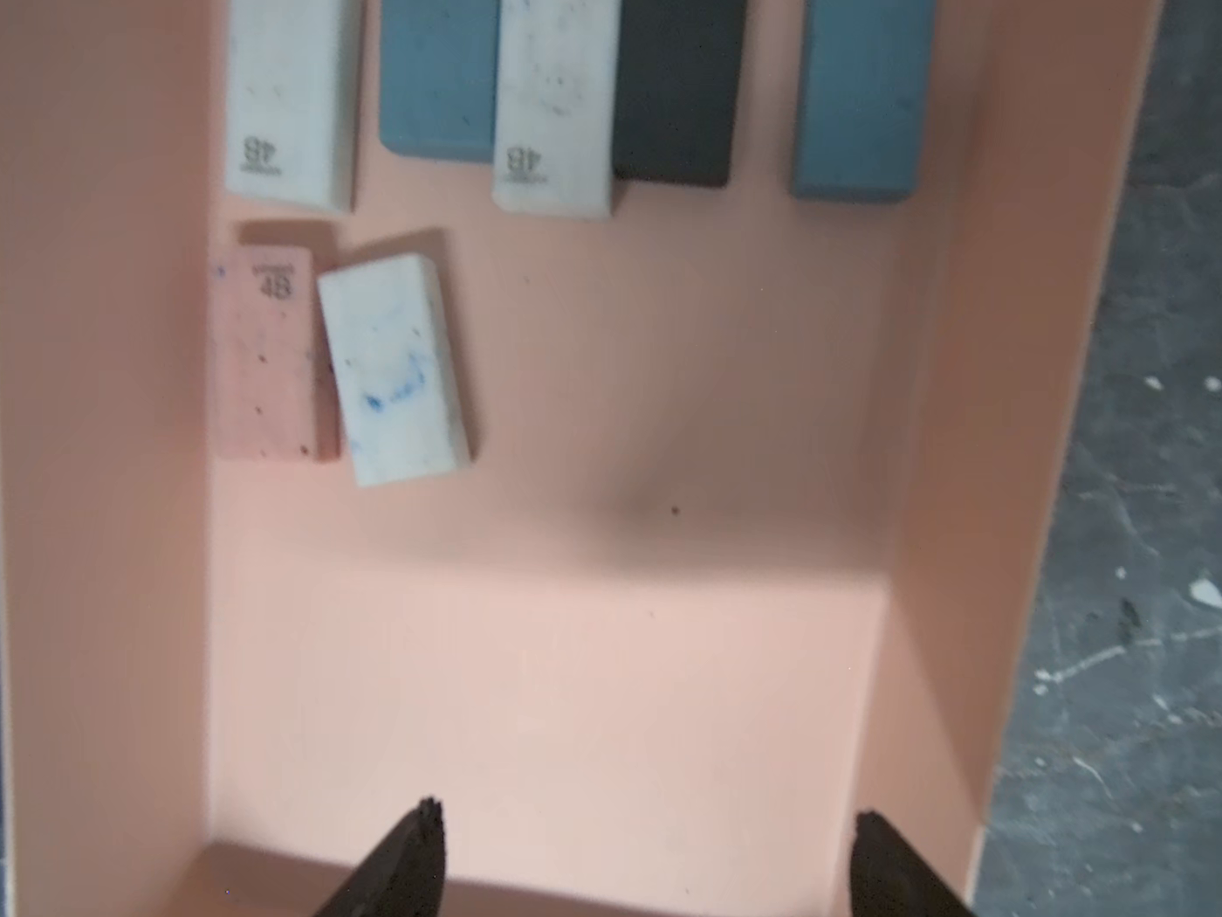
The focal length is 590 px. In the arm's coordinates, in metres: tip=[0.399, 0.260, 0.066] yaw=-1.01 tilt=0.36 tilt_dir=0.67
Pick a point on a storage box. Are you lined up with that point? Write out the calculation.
Storage box: pixel (573, 669)
Spot straight below the gripper: (668, 695)
Error right in the picture ≈ -0.024 m
Error up in the picture ≈ 0.005 m
Picture right, in the arm's axes = (cos(yaw), sin(yaw)) = (cos(-1.01), sin(-1.01)) = (0.532, -0.847)
Picture up, in the arm's axes = (-sin(yaw), cos(yaw)) = (0.847, 0.532)
Move = error right × picture right + error up × picture up = -0.024 × (0.532, -0.847) + 0.005 × (0.847, 0.532) = (-0.009, 0.023) m
Goal = tip + move = (0.399, 0.260) + (-0.009, 0.023) = (0.390, 0.283) m
Distance to move = √((-0.009)² + 0.023²) = 0.025 m
Lined up (within 0.02 m)? 0.025 ≥ 0.02, so no
